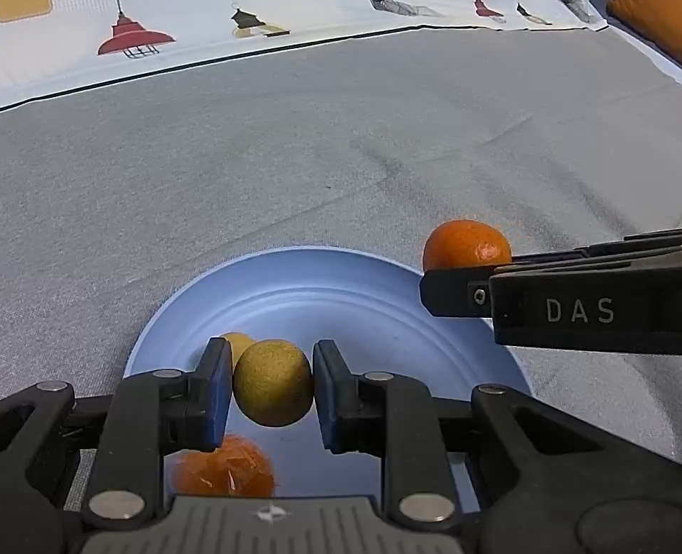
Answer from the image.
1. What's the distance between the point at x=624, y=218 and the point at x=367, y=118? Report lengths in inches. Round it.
10
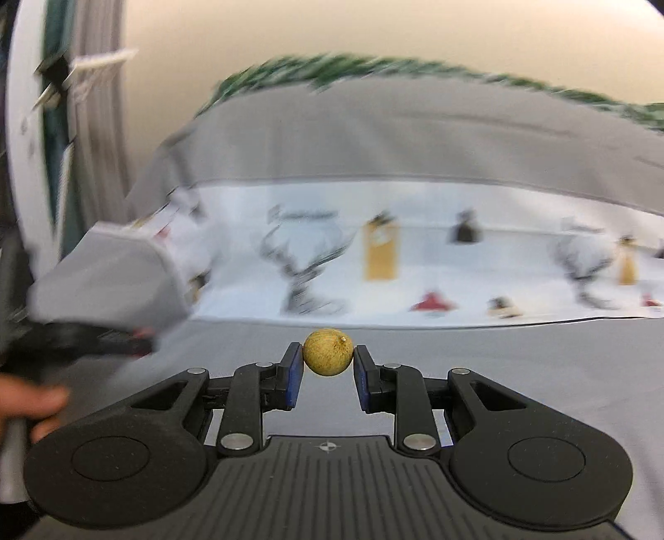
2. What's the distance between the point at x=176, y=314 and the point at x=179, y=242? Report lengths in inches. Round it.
5
